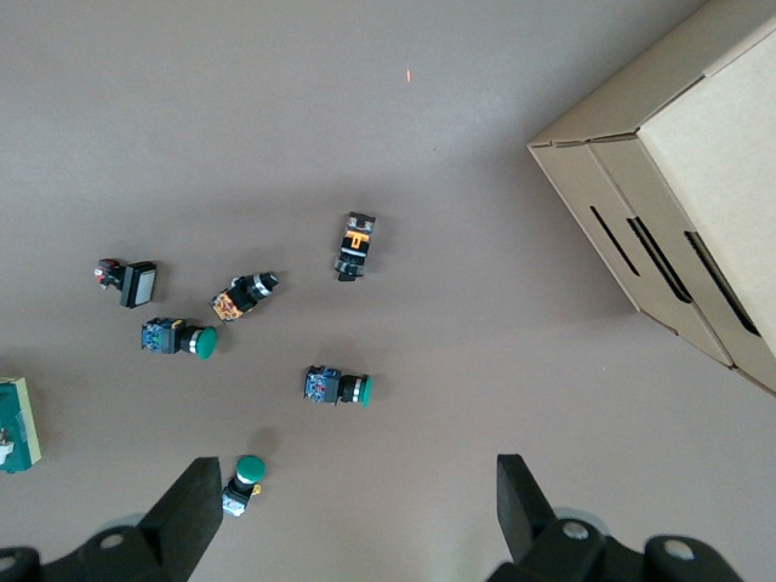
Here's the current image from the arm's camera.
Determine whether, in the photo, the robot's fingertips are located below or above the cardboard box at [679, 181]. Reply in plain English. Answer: In the photo, the robot's fingertips are below the cardboard box at [679, 181].
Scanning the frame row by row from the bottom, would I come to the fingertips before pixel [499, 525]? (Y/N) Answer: N.
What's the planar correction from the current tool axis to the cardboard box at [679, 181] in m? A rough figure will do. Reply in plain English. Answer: Needs 0.18 meters to the right and 0.11 meters up to point at the cardboard box at [679, 181].
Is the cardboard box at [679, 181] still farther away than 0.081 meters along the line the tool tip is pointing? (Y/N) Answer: Y
